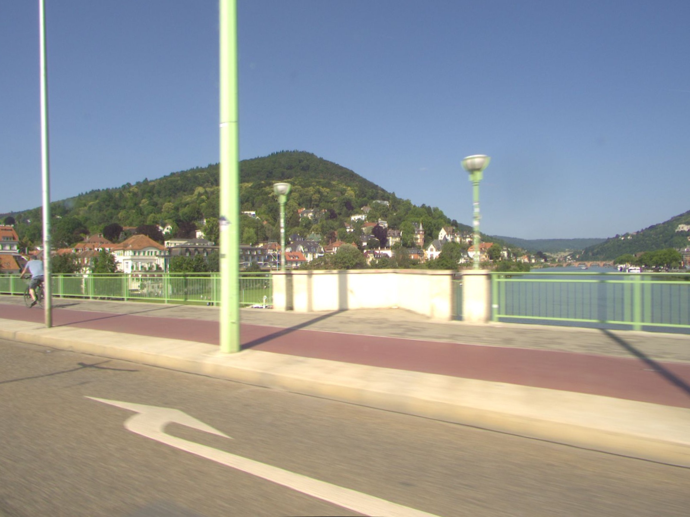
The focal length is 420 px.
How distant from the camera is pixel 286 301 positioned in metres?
11.8

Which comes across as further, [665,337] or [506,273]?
[506,273]

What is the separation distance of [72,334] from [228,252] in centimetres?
447

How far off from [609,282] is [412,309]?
4.44 metres

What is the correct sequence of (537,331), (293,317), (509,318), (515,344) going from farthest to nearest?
(293,317), (509,318), (537,331), (515,344)

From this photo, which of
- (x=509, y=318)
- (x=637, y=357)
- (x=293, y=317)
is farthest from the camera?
(x=293, y=317)

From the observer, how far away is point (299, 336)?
308 inches

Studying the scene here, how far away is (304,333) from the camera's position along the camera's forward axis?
815 cm

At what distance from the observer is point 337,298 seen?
11.8m

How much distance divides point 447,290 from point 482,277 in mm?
790

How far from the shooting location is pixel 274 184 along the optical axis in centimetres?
1191

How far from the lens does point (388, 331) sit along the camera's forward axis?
825cm

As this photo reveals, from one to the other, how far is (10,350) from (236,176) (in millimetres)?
5724

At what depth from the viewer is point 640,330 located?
7882 mm

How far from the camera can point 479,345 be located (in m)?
6.94

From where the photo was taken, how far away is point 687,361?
5734mm

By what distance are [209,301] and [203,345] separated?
22.3 feet

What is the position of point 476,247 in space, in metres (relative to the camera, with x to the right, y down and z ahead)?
(2.86, -0.23, 9.36)

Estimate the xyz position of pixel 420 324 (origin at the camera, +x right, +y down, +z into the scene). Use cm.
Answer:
(161, 136, 914)

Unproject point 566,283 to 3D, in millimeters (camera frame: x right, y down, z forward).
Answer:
(4372, 467, 8492)

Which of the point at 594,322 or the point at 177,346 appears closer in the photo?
the point at 177,346

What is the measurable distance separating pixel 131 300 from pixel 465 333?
13206mm

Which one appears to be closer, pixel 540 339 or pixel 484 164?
pixel 540 339
